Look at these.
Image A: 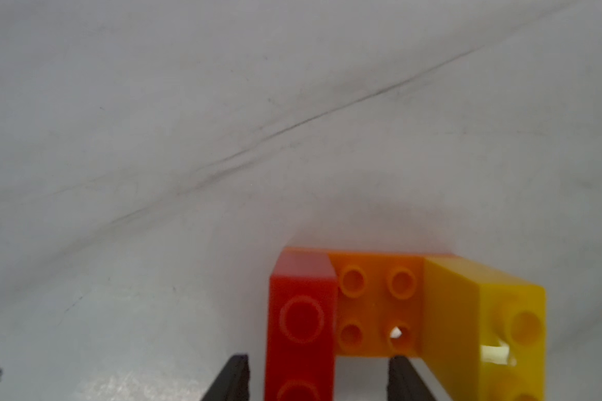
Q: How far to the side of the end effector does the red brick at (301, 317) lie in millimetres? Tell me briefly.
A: About 4 millimetres to the left, I think.
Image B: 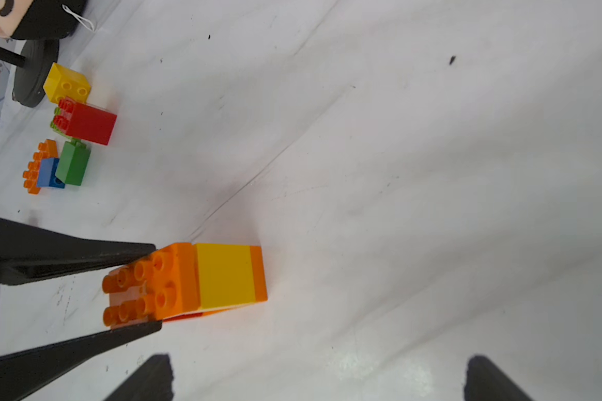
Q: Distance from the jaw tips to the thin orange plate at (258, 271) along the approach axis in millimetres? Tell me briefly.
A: Around 102 millimetres to go.
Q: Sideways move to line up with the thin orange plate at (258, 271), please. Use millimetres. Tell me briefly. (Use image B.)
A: Looks like 37 millimetres to the left.
